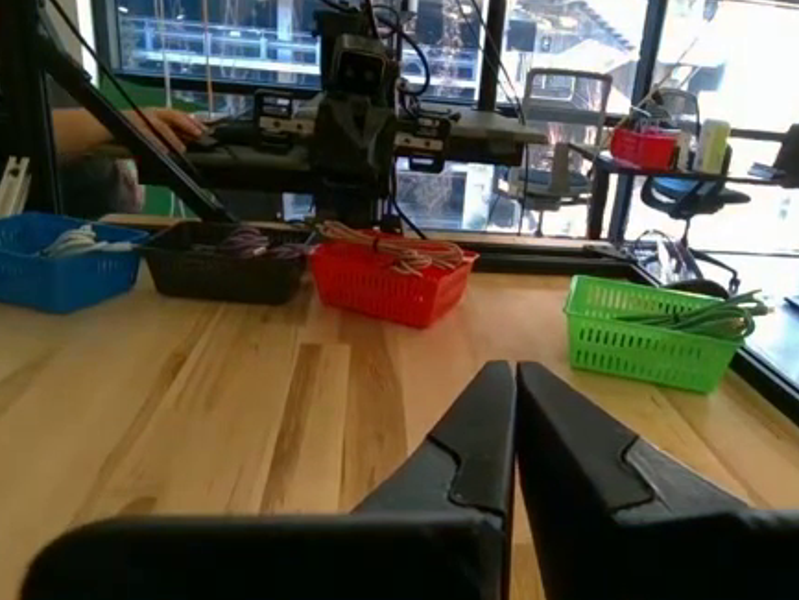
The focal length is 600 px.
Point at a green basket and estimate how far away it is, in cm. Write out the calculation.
Pixel: (659, 355)
Opposite edges: (568, 318), (735, 351)
Apparent size = √((735 − 568)² + (351 − 318)²) = 170 px
Physical size ≈ 14.0 cm
Distance from the camera = focal length × physical size / apparent size = 600 × 14.0 / 170 = 49.4 cm
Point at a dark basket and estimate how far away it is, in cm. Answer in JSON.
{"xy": [196, 274], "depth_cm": 59.5}
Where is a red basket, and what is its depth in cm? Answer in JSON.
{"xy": [643, 150], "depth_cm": 240.7}
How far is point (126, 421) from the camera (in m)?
0.407
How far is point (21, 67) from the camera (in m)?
0.625
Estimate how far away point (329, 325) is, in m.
0.580
